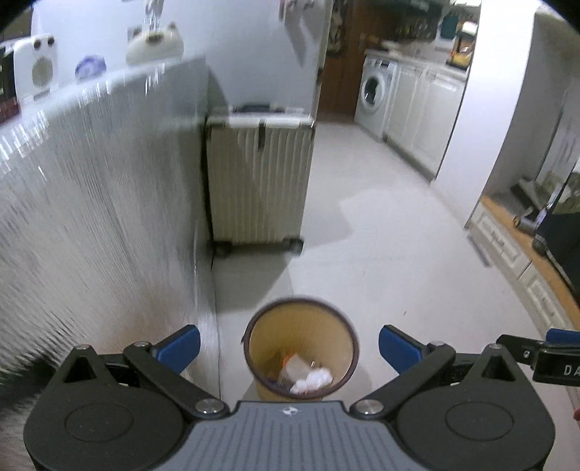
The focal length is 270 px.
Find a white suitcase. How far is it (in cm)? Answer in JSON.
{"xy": [258, 154], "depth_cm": 79.4}
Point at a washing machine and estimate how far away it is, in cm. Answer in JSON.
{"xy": [375, 94], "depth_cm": 217.0}
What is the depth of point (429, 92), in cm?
151.2
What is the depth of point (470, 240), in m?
1.364
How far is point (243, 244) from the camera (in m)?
1.138
